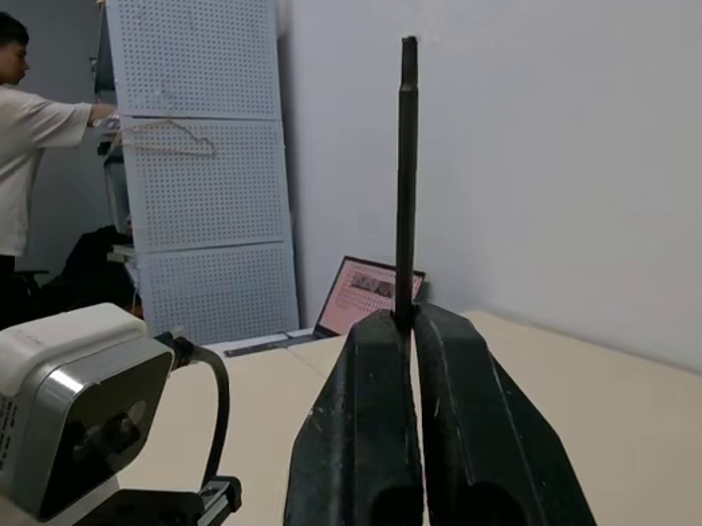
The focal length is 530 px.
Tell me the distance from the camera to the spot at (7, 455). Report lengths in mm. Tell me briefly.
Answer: Depth: 125 mm.
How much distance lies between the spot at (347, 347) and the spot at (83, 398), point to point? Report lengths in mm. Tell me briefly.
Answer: I'd say 78 mm.
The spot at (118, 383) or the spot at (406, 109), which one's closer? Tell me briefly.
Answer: The spot at (406, 109).
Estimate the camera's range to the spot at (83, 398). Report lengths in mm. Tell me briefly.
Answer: Estimated at 124 mm.
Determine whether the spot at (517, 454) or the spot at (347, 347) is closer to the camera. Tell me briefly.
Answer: The spot at (517, 454) is closest.
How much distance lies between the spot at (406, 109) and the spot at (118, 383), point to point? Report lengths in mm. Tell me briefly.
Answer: Just about 98 mm.
